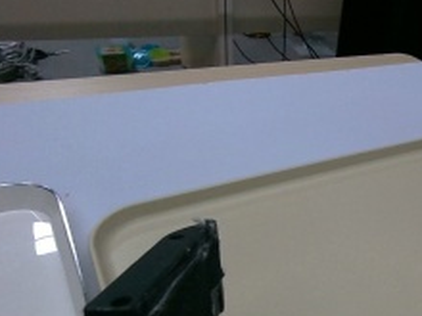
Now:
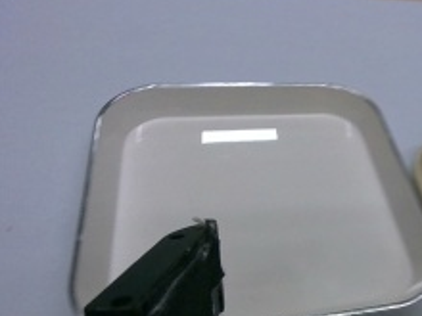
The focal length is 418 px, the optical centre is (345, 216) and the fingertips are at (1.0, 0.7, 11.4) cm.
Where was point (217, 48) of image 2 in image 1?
out of view
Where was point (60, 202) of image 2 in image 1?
out of view
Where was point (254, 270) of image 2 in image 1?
out of view
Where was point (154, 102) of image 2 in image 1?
out of view
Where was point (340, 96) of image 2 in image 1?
[20, 190]
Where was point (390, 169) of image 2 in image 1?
[66, 247]
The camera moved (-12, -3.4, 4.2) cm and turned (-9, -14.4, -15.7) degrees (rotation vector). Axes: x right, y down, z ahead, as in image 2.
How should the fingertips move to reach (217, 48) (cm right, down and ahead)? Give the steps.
Match in image 1: out of view, so can't triangulate
Depth ≈ 29.2 cm
Right of the camera = (x − centre x) × depth / focal length = (217 − 345) × 29.2 / 418 = -8.9 cm
Down from the camera = (y − centre y) × depth / focal length = (48 − 216) × 29.2 / 418 = -11.7 cm
From the fingertips = (right, down, depth) − fingertips = (-8.9, -11.7, 29.2) − (1.0, 0.7, 11.4) = (-9.9, -12.4, 17.8) cm
Between the fingers? no
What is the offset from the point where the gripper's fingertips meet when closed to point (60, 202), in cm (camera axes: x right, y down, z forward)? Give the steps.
Match in image 1: out of view, so can't triangulate
Depth ≈ 19.5 cm
Right of the camera ≈ -13.5 cm
Down from the camera ≈ -0.7 cm
From the fingertips = (right, down, depth) − fingertips = (-13.5, -0.7, 19.5) − (1.0, 0.7, 11.4) = (-14.5, -1.4, 8.1) cm
Between the fingers? no
